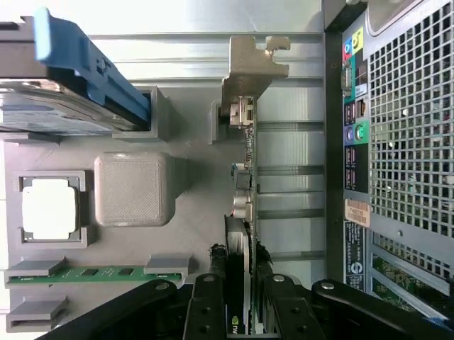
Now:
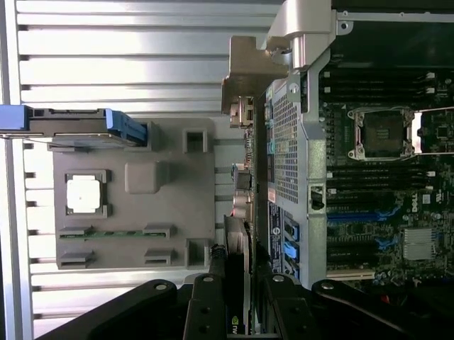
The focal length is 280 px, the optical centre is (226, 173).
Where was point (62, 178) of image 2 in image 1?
[15, 184]
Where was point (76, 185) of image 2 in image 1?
[37, 194]
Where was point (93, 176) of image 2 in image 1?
[65, 181]
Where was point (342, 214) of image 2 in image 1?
out of view
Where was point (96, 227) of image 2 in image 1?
[72, 261]
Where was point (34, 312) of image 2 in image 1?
out of view
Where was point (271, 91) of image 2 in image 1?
[361, 36]
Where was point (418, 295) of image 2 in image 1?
out of view
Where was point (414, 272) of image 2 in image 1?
out of view
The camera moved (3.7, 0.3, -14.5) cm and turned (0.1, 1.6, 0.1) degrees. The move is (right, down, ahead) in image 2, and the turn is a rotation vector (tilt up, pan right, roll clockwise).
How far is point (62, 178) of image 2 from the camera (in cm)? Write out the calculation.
In image 1: (15, 184)
Lens distortion: small
With the camera's turn undone = (15, 184) rotated by (-0.1, -1.6, -0.1) degrees = (2, 185)
Shift in x = 2 − 62 = -60 px
Pixels from centre = 2 − 226 = -224 px
Depth = (focal length × move right − pixels from centre × move ahead) / shift = (280 × 3.7 − (-224) × (-14.5)) / (-60) = (1036 − 3248) / (-60) = -2212 / (-60) = 36.9 cm
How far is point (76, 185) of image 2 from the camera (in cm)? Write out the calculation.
In image 1: (37, 194)
Lens distortion: small
With the camera's turn undone = (37, 194) rotated by (-0.1, -1.6, -0.1) degrees = (25, 195)
Shift in x = 25 − 76 = -51 px
Pixels from centre = 25 − 226 = -201 px
Depth = (focal length × move right − pixels from centre × move ahead) / shift = (280 × 3.7 − (-201) × (-14.5)) / (-51) = (1036 − 2914.5) / (-51) = -1878.5 / (-51) = 36.8 cm
